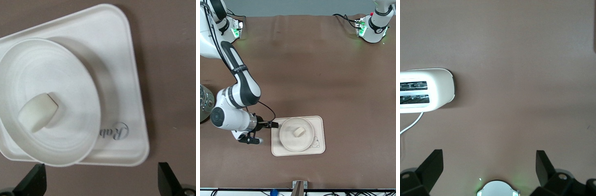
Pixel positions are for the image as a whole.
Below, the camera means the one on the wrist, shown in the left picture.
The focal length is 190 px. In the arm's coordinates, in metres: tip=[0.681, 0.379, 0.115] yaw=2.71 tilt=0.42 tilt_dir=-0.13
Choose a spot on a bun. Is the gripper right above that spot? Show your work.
Bun: pixel (39, 112)
Where the gripper would land: (138, 121)
Offset right in the image ≈ -0.163 m
Offset up in the image ≈ 0.000 m
Image right, in the arm's axes = (cos(yaw), sin(yaw)) = (cos(2.71), sin(2.71)) = (-0.908, 0.418)
Image up, in the arm's axes = (-sin(yaw), cos(yaw)) = (-0.418, -0.908)
Move = offset right · image right + offset up · image up = -0.163 · (-0.908, 0.418) + 0.000 · (-0.418, -0.908) = (0.148, -0.068) m
Target = tip + move = (0.681, 0.379) + (0.148, -0.068) = (0.829, 0.311) m
Distance to move = √(0.148² + (-0.068)²) = 0.163 m
Lined up (within 0.02 m)? 0.163 ≥ 0.02, so no
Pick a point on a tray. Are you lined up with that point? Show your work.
Tray: pixel (123, 52)
Where the gripper would land: (138, 121)
Offset right in the image ≈ -0.020 m
Offset up in the image ≈ 0.093 m
Image right, in the arm's axes = (cos(yaw), sin(yaw)) = (cos(2.71), sin(2.71)) = (-0.908, 0.418)
Image up, in the arm's axes = (-sin(yaw), cos(yaw)) = (-0.418, -0.908)
Move = offset right · image right + offset up · image up = -0.020 · (-0.908, 0.418) + 0.093 · (-0.418, -0.908) = (-0.021, -0.093) m
Target = tip + move = (0.681, 0.379) + (-0.021, -0.093) = (0.660, 0.286) m
Distance to move = √((-0.021)² + (-0.093)²) = 0.095 m
Lined up (within 0.02 m)? 0.095 ≥ 0.02, so no
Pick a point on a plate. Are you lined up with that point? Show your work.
Plate: pixel (74, 76)
Where the gripper would land: (138, 121)
Offset right in the image ≈ -0.096 m
Offset up in the image ≈ 0.060 m
Image right, in the arm's axes = (cos(yaw), sin(yaw)) = (cos(2.71), sin(2.71)) = (-0.908, 0.418)
Image up, in the arm's axes = (-sin(yaw), cos(yaw)) = (-0.418, -0.908)
Move = offset right · image right + offset up · image up = -0.096 · (-0.908, 0.418) + 0.060 · (-0.418, -0.908) = (0.062, -0.095) m
Target = tip + move = (0.681, 0.379) + (0.062, -0.095) = (0.743, 0.284) m
Distance to move = √(0.062² + (-0.095)²) = 0.113 m
Lined up (within 0.02 m)? 0.113 ≥ 0.02, so no
